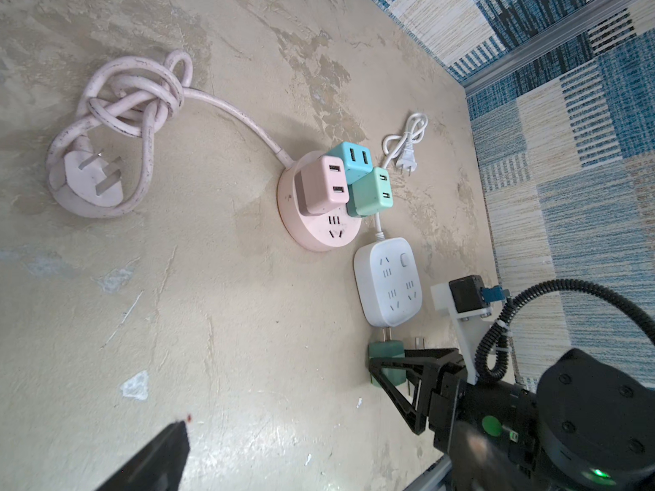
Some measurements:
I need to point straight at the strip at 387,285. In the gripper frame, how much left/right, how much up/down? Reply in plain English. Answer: The in-plane displacement from the gripper axis to the strip at 387,285 amounts to 85 mm to the right and 107 mm down.
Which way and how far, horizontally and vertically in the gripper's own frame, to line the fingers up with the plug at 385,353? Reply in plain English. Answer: Aligning the claw with the plug at 385,353 in the tool frame takes 81 mm to the right and 171 mm down.
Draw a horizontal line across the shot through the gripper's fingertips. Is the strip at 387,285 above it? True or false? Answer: True.
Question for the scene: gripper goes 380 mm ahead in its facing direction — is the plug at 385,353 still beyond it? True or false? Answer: false
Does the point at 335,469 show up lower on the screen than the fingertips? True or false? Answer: True.
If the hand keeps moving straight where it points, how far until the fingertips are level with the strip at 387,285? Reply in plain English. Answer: Approx. 224 mm.
